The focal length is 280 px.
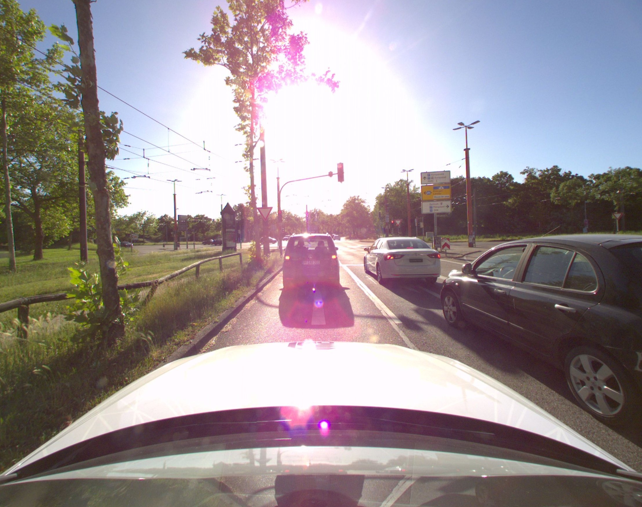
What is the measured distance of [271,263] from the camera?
13160 mm

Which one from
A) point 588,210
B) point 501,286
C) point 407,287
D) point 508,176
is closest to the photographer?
point 501,286

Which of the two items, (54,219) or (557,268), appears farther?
(54,219)

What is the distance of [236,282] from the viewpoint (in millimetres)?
8392

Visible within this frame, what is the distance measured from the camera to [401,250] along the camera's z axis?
8.33m

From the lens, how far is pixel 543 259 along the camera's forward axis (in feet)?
11.0

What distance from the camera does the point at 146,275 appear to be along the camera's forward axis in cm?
1136

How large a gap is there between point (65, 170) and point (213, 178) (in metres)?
13.6

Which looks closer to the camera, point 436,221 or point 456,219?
point 456,219

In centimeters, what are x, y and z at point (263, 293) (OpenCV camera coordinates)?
(-158, 107, 770)

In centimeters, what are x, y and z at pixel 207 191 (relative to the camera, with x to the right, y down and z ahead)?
(-890, -477, 2129)

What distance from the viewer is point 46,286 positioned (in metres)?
8.32

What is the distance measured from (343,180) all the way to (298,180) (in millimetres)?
2928

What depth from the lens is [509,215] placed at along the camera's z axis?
6502cm

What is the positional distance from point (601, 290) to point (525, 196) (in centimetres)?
7501

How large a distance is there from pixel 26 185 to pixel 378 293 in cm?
3000

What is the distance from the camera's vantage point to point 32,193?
24426 millimetres

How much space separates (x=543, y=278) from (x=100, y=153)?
18.4 feet

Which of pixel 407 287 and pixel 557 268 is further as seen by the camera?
pixel 407 287

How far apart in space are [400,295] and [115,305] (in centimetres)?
635

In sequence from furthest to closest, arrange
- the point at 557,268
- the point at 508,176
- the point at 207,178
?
the point at 508,176, the point at 207,178, the point at 557,268

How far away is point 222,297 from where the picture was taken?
6112mm

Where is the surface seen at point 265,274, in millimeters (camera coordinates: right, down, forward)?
(-2079, 762, 10269)
